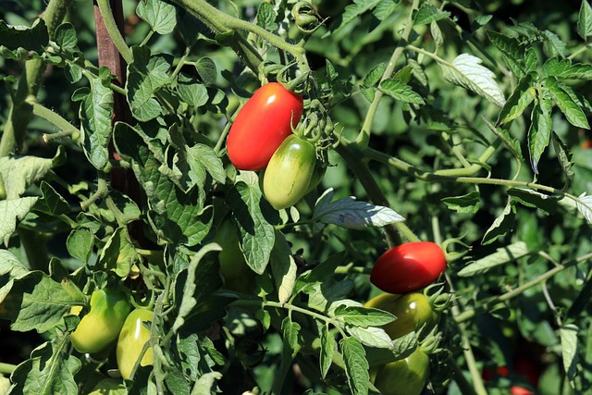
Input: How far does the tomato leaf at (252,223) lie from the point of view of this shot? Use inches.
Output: 32.5
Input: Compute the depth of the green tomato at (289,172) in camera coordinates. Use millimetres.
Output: 791
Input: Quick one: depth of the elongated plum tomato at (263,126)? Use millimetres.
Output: 810
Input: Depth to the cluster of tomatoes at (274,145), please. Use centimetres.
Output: 82.3
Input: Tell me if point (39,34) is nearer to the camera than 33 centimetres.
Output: no
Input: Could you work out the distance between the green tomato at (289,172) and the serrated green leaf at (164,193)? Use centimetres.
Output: 8.5
